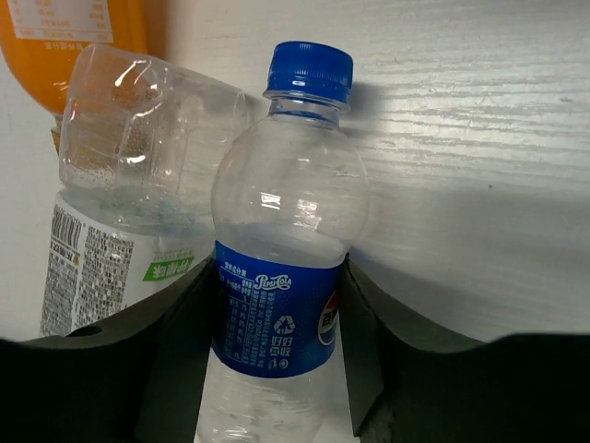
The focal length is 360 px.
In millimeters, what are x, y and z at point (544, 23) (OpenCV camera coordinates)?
(89, -72, 127)

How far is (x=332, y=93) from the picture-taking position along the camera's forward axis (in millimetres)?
126

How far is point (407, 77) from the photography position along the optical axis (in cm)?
14.8

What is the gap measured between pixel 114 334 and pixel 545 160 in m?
0.150

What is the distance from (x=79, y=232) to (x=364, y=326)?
4.85 inches

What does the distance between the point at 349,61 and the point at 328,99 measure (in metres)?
0.017

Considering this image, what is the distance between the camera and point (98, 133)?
5.54 inches

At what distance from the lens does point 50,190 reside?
255mm

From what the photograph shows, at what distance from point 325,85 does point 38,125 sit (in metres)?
0.232

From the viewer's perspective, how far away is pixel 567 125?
0.420ft

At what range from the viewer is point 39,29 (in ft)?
0.490

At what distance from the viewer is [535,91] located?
131 mm

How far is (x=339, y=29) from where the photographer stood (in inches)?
6.19

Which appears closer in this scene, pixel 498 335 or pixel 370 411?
pixel 370 411

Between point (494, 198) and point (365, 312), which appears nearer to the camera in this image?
point (365, 312)

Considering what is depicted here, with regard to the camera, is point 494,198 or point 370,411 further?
point 494,198

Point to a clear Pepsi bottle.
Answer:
(286, 212)

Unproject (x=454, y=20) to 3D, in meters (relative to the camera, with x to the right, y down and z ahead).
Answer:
(0.062, -0.080, 0.139)
